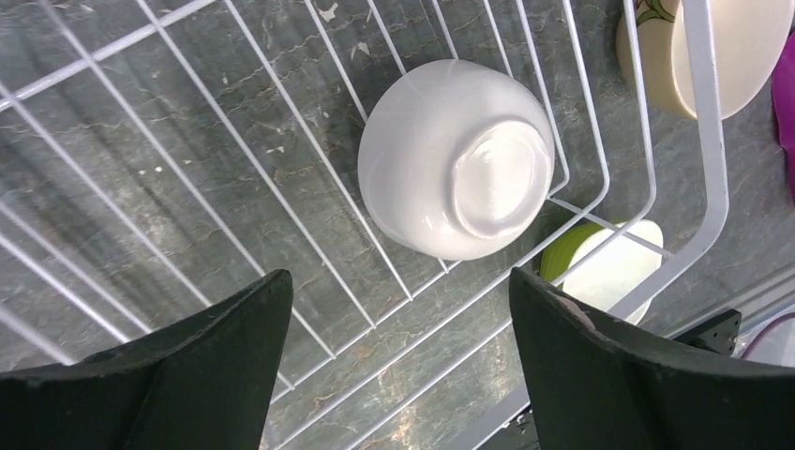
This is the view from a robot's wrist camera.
fingertips to the dish rack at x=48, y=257, forward component along the gripper's axis only? Use a full sentence. Only counting the approach direction, the dish rack is forward of the fingertip plane by 3.2 cm.
How far must I translate sideways so my jaws align with the white bowl at x=457, y=157? Use a full sentence. The left/right gap between the gripper fingers and the white bowl at x=457, y=157 measures 2.6 cm to the right.
side-to-side offset of the dish rack from fingertips
Use a full sentence. The TCP must translate sideways to align with the dish rack, by 17.0 cm to the left.
Along the gripper's axis, how far is the white bowl at x=457, y=157 ahead of the jaws? Use a full sentence. The approach depth from the fingertips to the white bowl at x=457, y=157 is about 5.8 cm.
